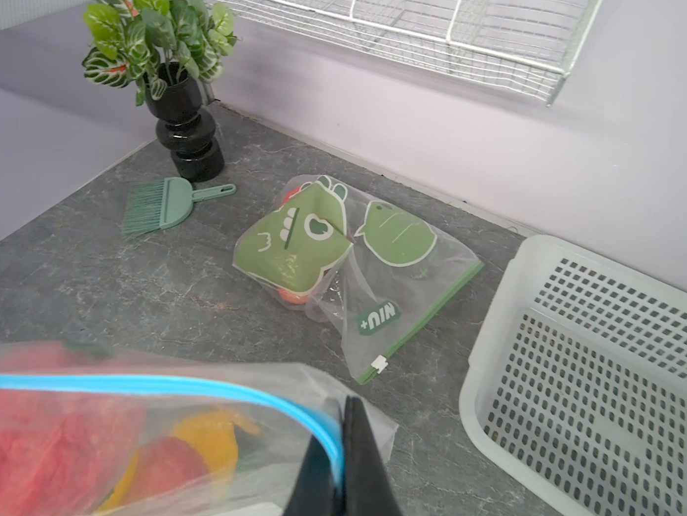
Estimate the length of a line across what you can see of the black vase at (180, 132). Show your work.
Actual span ≈ 10.2 cm
Endpoints: (160, 142), (213, 117)
Apparent span = √((213 − 160)² + (142 − 117)²) = 59 px
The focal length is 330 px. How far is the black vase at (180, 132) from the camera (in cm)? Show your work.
Distance = focal length × actual span ÷ apparent span = 330 × 10.2 ÷ 59 = 57.1 cm
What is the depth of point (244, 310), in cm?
48.4
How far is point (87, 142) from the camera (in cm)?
66.0
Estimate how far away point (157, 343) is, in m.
0.455
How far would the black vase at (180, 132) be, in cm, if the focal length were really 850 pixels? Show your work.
Distance = focal length × actual span ÷ apparent span = 850 × 10.2 ÷ 59 = 146.9 cm
